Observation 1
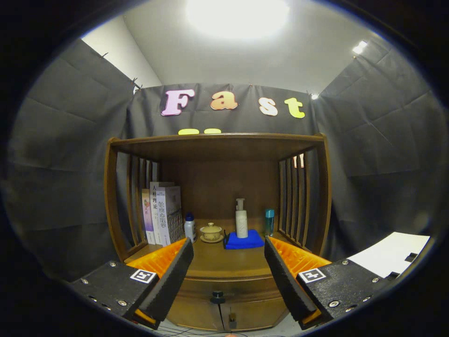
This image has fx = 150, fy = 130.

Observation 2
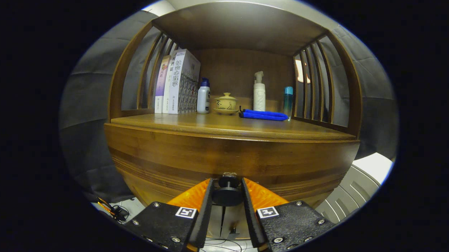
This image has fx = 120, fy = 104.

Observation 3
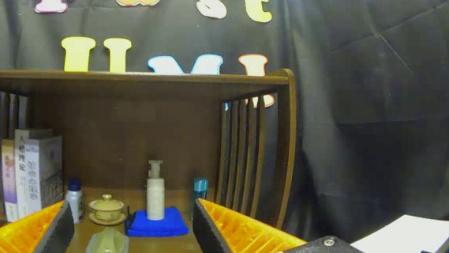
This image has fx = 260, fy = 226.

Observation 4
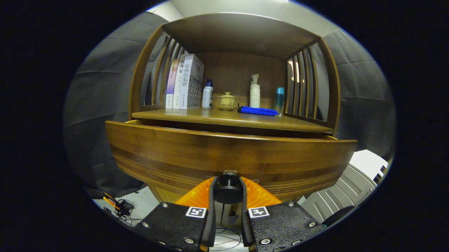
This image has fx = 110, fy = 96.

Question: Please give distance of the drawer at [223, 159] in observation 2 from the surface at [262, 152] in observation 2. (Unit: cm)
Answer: Just about 5.1 cm.

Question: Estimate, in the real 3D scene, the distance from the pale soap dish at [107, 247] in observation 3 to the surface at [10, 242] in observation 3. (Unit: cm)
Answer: 37.4 cm

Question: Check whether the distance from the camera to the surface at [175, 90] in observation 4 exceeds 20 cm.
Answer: Yes

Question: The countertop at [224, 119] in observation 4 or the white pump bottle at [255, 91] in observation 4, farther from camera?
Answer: Farther: the white pump bottle

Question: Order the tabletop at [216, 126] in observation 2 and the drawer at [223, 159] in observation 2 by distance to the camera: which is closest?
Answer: It looks like the drawer is nearer.

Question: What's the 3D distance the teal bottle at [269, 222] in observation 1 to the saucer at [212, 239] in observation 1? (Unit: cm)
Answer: roughly 22.9 cm

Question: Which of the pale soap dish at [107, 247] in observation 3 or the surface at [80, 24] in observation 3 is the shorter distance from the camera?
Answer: The pale soap dish at [107, 247] in observation 3 is the nearer one.

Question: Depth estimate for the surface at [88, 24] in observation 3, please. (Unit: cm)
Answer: Around 105.0 cm.

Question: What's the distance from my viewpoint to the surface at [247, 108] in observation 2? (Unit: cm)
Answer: I'd say 48.2 cm.

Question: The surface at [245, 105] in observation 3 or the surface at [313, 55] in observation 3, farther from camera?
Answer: That would be the surface at [313, 55] in observation 3.

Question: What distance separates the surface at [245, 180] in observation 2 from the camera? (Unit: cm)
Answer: Its depth is about 12.7 cm.

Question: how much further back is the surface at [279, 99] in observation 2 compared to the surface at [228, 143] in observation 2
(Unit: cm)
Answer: Around 32.2 cm, I think.

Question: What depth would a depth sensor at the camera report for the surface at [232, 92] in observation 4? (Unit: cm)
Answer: Roughly 53.4 cm.

